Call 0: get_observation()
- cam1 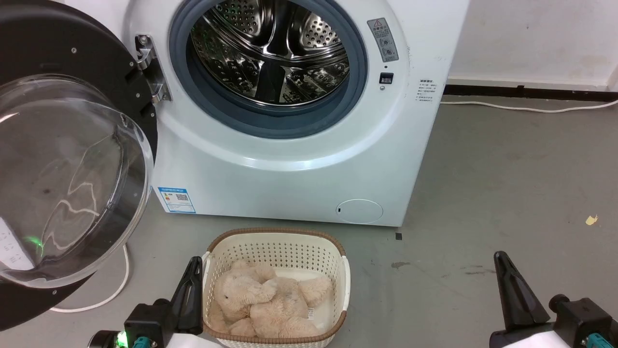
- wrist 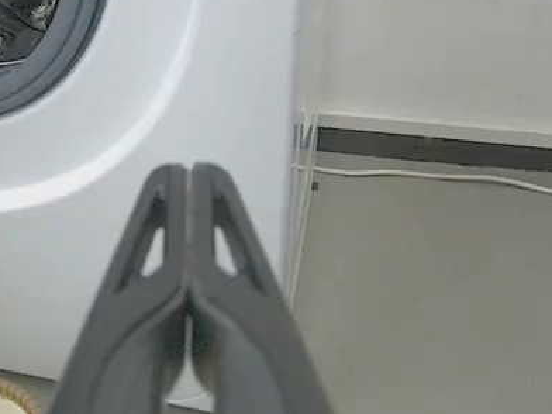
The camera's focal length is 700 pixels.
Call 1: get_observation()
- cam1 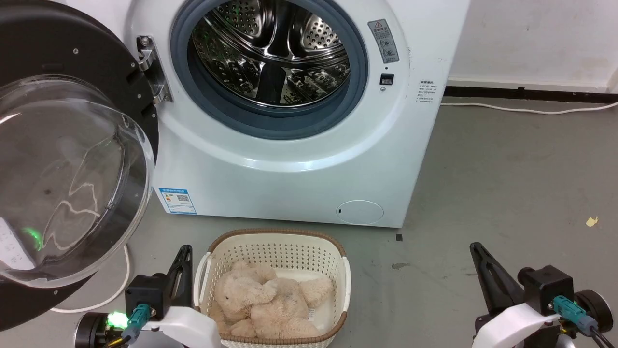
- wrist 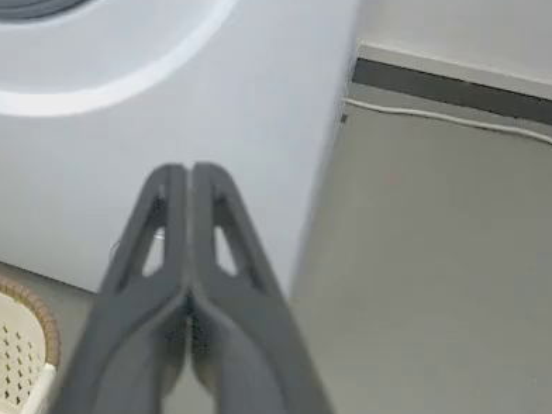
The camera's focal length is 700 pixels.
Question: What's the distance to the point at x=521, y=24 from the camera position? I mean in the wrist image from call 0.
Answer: 38 inches

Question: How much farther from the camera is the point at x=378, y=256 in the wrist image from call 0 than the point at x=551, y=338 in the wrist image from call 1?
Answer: 6 inches

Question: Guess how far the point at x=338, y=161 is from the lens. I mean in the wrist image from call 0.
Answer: 44 inches

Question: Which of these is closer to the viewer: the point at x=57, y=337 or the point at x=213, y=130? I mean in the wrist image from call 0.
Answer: the point at x=213, y=130

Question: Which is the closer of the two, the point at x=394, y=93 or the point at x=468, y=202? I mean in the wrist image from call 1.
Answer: the point at x=468, y=202

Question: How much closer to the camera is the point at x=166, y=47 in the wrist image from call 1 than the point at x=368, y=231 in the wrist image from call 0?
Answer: 19 inches

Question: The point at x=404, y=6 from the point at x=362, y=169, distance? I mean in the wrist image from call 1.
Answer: 10 inches

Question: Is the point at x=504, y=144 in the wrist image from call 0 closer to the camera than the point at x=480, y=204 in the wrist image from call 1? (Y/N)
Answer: N

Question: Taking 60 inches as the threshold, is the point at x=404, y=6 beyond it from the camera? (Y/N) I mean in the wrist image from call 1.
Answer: N

